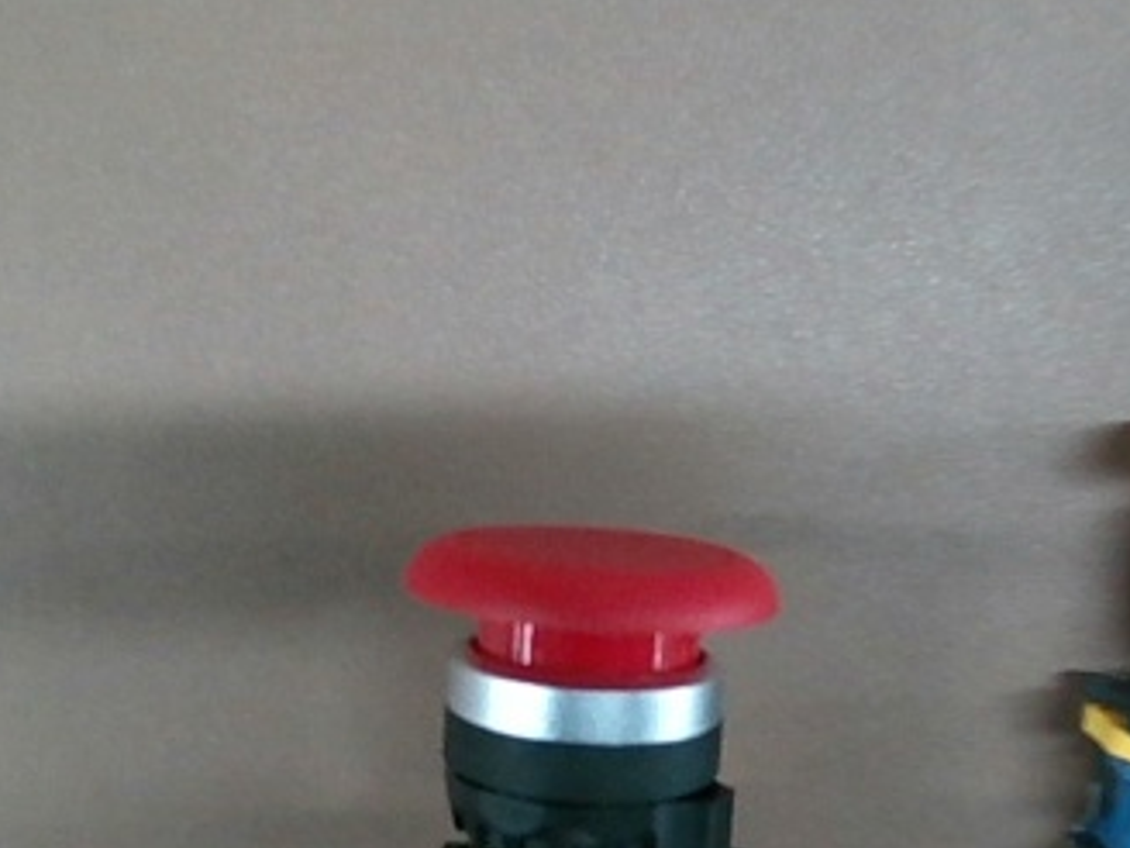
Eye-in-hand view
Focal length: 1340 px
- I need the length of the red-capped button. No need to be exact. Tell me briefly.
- About 0.03 metres.
